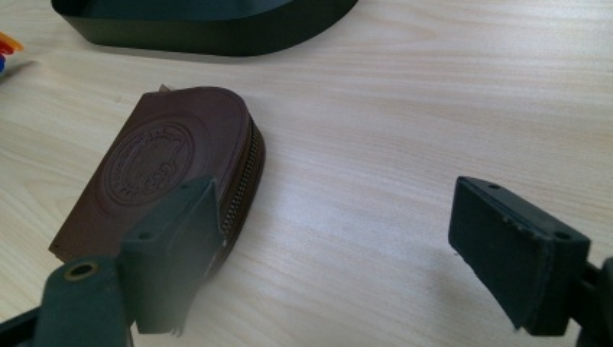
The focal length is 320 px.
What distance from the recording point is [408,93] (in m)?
0.17

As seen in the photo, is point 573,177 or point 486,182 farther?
point 573,177

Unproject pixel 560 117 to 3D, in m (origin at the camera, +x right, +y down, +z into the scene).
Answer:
(0.114, -0.025, 0.140)

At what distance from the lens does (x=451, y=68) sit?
0.552 feet

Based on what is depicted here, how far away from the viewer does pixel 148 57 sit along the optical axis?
0.815ft

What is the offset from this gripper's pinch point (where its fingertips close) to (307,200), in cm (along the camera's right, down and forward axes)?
(-0.8, 0.7, 4.1)

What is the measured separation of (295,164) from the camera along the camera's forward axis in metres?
0.17

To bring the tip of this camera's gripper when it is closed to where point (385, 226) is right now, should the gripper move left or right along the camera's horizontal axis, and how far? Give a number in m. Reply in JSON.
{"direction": "right", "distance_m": 0.026}

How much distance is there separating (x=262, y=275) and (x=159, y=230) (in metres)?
0.08

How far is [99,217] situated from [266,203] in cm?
7.8

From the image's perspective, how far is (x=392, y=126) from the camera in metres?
0.16

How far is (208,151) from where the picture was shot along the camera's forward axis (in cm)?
14.8

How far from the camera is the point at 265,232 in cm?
15.1

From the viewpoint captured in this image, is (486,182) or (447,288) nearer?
(486,182)

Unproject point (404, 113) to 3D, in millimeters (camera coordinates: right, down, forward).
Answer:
(51, -31, 163)

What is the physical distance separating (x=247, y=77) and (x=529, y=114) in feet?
0.52

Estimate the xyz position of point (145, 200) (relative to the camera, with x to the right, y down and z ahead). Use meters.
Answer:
(-0.073, 0.012, 0.142)

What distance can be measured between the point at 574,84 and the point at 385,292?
0.431 feet

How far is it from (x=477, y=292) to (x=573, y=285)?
0.192 ft

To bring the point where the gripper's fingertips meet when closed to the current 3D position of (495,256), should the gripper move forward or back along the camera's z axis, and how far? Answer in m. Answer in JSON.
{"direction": "back", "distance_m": 0.036}

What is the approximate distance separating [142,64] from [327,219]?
7.91 inches

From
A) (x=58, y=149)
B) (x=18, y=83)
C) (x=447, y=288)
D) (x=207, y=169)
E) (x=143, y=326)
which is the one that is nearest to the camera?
(x=143, y=326)

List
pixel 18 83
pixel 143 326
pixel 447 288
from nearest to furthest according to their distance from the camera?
1. pixel 143 326
2. pixel 447 288
3. pixel 18 83

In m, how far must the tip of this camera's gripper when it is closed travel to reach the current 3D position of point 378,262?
0.04

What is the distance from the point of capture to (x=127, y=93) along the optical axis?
0.23 m

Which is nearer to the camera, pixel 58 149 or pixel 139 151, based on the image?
pixel 139 151

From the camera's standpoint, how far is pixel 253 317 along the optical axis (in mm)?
133
